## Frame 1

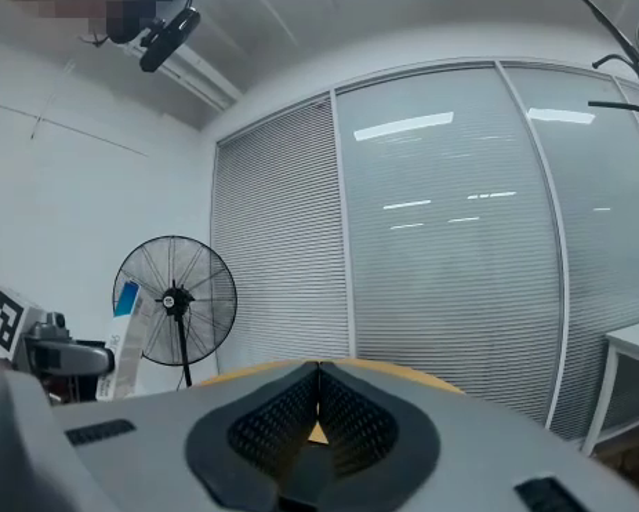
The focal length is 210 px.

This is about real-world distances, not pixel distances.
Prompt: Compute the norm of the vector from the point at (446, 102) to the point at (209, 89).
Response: about 179.2 centimetres

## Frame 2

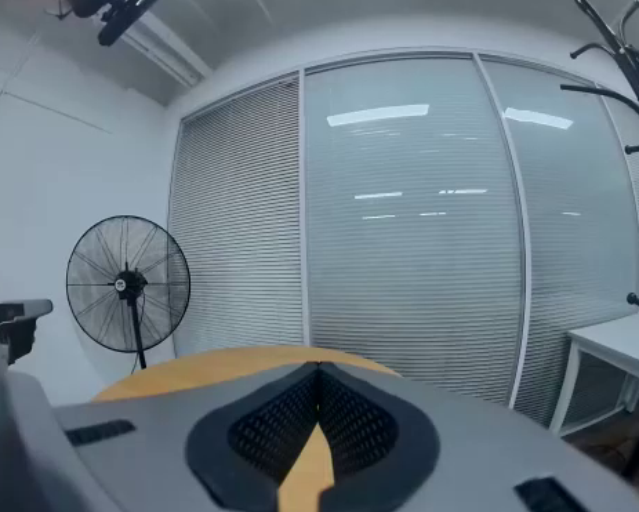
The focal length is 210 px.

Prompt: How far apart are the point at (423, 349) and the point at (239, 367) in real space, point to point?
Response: about 81.6 centimetres

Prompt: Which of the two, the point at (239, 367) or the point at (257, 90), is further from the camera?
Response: the point at (257, 90)

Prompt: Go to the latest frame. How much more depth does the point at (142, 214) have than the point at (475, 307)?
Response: about 44.9 centimetres

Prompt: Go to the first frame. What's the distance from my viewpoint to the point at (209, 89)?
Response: about 138.2 centimetres

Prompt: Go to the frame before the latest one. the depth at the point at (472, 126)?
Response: about 85.4 centimetres

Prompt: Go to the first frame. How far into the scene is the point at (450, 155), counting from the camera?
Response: about 90.1 centimetres

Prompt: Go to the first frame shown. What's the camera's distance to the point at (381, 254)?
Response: about 101.4 centimetres

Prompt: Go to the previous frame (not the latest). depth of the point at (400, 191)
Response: about 99.6 centimetres

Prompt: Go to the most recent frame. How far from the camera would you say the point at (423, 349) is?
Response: about 86.9 centimetres

